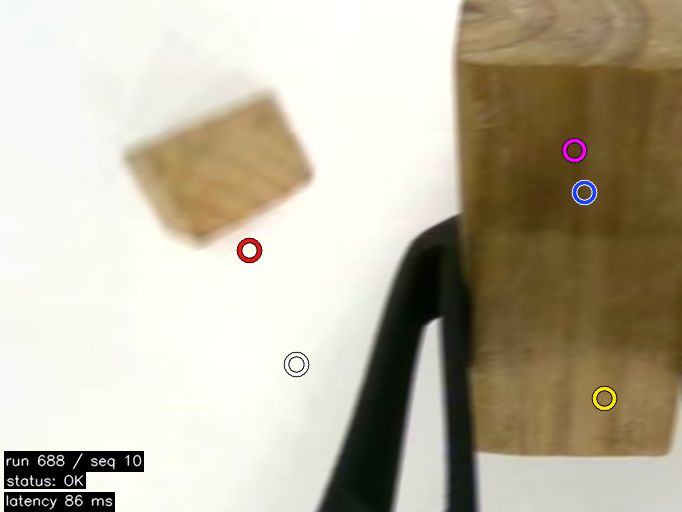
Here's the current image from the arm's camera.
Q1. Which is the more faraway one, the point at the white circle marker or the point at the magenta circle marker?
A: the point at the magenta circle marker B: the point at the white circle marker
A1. B

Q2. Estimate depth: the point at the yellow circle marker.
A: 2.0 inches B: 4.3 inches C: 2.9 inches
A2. B

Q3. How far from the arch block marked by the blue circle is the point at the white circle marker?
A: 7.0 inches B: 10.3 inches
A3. A

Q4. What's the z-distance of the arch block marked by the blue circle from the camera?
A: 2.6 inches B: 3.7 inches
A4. B

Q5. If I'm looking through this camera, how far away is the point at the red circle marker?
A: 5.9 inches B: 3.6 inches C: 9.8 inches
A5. C

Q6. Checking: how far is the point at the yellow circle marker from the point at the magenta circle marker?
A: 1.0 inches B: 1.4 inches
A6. B

